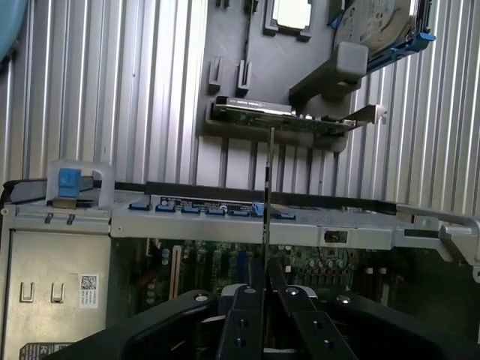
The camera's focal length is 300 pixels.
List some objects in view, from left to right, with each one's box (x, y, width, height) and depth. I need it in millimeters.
- light blue plastic object: [58, 168, 23, 31], 211 mm
- light blue plastic object: [128, 200, 24, 12], 242 mm
- green motherboard: [139, 239, 219, 71], 364 mm
- light blue plastic object: [155, 204, 21, 9], 237 mm
- gray plastic tray: [197, 0, 154, 152], 392 mm
- light blue plastic object: [205, 209, 20, 7], 244 mm
- light blue plastic object: [252, 202, 12, 15], 267 mm
- hard drive: [334, 0, 97, 58], 303 mm
- light blue plastic object: [367, 33, 69, 41], 254 mm

